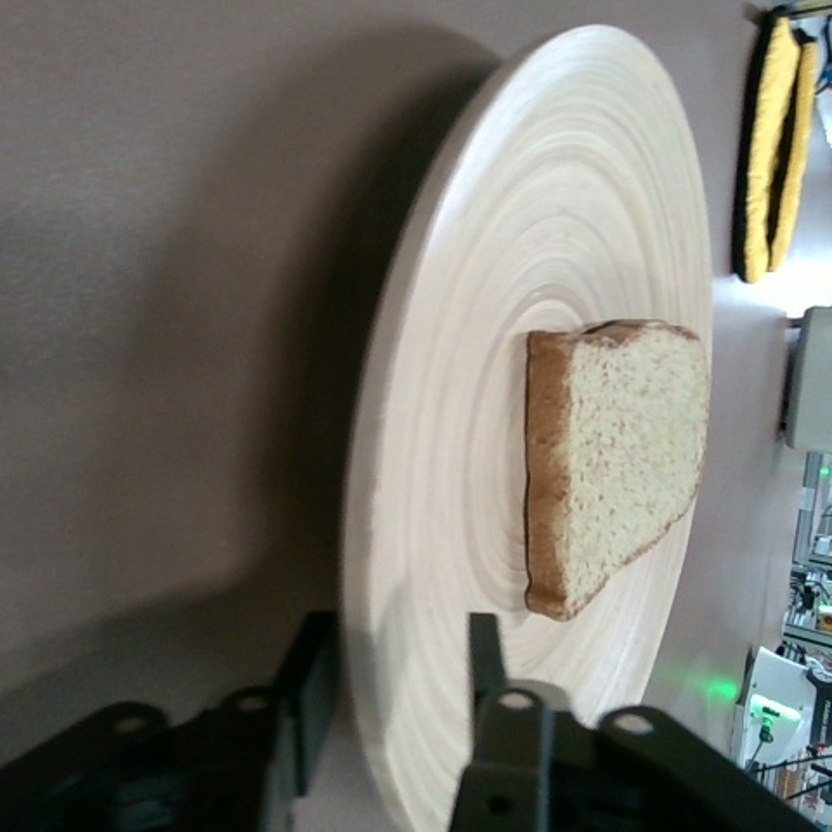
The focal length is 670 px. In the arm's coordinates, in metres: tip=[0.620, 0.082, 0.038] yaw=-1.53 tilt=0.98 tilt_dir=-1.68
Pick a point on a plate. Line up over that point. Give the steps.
Plate: pixel (560, 217)
Spot straight below the gripper: (398, 676)
Gap right in the image ≈ 0.125 m
Gap up in the image ≈ 0.117 m
Image right, in the arm's axes = (cos(yaw), sin(yaw)) = (cos(-1.53), sin(-1.53)) = (0.041, -0.999)
Image up, in the arm's axes = (-sin(yaw), cos(yaw)) = (0.999, 0.041)
Move = gap right * image right + gap up * image up = 0.125 * (0.041, -0.999) + 0.117 * (0.999, 0.041) = (0.122, -0.120) m
New position = tip + move = (0.620, 0.082) + (0.122, -0.120) = (0.742, -0.038) m
Distance to move = sqrt(0.122^2 + (-0.120)^2) = 0.171 m
Already lined up (within 0.02 m)? 0.171 >= 0.02, so no
